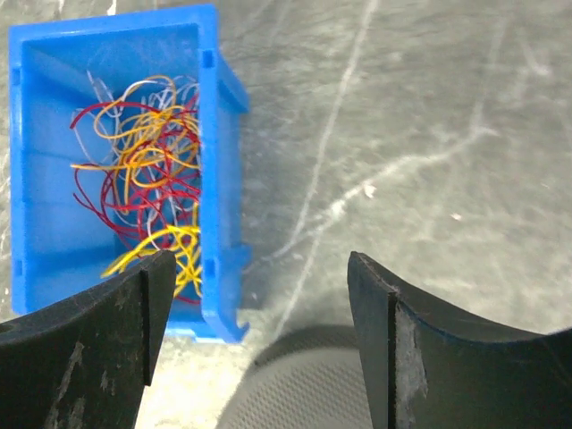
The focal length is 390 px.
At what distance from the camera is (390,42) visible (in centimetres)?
34.4

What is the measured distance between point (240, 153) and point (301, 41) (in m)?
0.116

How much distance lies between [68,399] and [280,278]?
0.942 ft

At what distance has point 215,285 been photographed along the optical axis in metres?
0.250

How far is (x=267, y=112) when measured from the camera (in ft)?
1.175

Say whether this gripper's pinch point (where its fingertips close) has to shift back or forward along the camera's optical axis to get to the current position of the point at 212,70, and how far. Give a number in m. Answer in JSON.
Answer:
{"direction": "forward", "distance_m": 0.102}

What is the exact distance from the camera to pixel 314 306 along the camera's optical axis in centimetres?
35.3

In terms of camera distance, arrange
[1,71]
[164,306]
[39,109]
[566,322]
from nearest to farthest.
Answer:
[164,306]
[39,109]
[566,322]
[1,71]

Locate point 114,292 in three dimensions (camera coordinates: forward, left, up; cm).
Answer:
(10.0, 4.5, -2.0)

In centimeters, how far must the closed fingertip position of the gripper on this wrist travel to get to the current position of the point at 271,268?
21.1

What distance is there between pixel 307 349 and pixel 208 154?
0.523ft

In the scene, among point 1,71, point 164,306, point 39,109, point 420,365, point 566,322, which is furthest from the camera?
point 1,71

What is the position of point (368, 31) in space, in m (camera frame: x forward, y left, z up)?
(0.347, -0.074, 0.164)

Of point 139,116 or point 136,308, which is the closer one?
point 136,308

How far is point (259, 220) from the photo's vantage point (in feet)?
1.177

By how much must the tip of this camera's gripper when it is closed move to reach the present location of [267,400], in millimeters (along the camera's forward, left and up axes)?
(141, 4, -122)

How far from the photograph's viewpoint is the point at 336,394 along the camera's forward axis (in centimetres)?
28.4

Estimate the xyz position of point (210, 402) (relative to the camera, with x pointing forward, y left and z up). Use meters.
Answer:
(0.365, 0.072, -0.178)

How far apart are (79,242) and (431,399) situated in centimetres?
32.4

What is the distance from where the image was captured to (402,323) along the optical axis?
85 millimetres

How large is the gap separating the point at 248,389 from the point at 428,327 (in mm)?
251

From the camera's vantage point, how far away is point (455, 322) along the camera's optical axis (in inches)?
3.00

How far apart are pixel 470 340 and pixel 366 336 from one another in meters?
0.064

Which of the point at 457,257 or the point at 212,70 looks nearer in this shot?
the point at 212,70

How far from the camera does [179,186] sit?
0.346 meters

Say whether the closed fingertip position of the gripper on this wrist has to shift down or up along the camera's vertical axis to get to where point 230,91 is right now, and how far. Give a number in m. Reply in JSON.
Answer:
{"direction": "up", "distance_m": 0.113}

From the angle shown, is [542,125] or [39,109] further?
[542,125]
